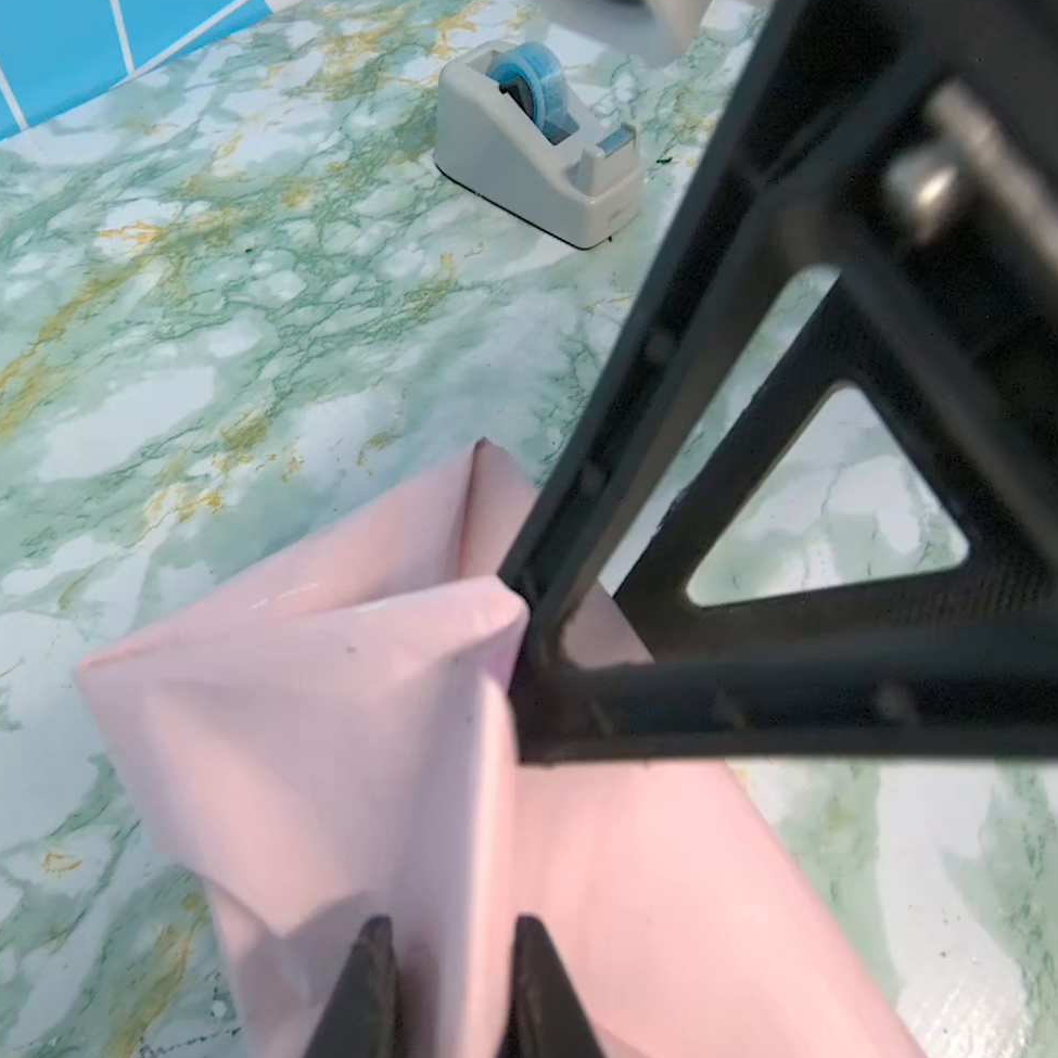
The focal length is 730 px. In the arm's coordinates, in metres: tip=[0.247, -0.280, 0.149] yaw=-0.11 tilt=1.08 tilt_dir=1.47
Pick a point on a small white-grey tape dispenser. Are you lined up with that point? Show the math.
Small white-grey tape dispenser: at (523, 142)
Where the gripper would land if lowered vertically: (442, 959)
Error right in the image ≈ 0.040 m
Error up in the image ≈ 0.351 m
Image right, in the arm's axes = (cos(yaw), sin(yaw)) = (cos(-0.11), sin(-0.11)) = (0.994, -0.110)
Image up, in the arm's axes = (-sin(yaw), cos(yaw)) = (0.110, 0.994)
Move = error right * image right + error up * image up = 0.040 * (0.994, -0.110) + 0.351 * (0.110, 0.994) = (0.078, 0.344) m
Goal = tip + move = (0.247, -0.280) + (0.078, 0.344) = (0.325, 0.064) m
Distance to move = sqrt(0.078^2 + 0.344^2) = 0.353 m
Lined up (within 0.02 m)? 0.353 >= 0.02, so no
